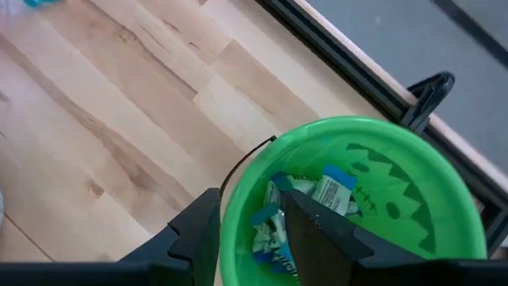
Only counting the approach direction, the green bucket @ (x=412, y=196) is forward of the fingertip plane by 9.6cm.
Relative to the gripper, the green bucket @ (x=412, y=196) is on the right.
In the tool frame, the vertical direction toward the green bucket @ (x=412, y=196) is down.
